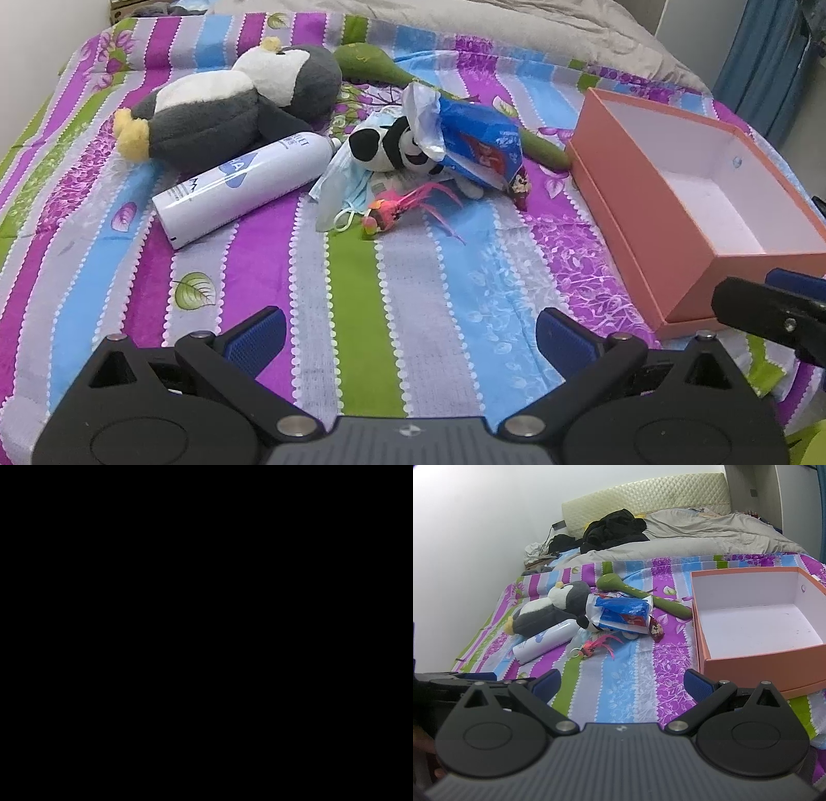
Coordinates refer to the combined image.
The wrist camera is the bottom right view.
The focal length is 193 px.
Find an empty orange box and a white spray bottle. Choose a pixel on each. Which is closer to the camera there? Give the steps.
Empty orange box: at (756, 620), depth ≈ 40.1 cm
White spray bottle: at (545, 643), depth ≈ 50.6 cm
Comparison: 40.1 < 50.6
Closer: empty orange box
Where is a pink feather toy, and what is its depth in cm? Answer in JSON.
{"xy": [596, 646], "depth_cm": 45.5}
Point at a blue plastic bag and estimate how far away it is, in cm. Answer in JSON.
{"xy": [622, 613], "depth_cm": 43.5}
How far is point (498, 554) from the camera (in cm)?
138.4
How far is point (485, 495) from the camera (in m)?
1.093
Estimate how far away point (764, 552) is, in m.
0.630
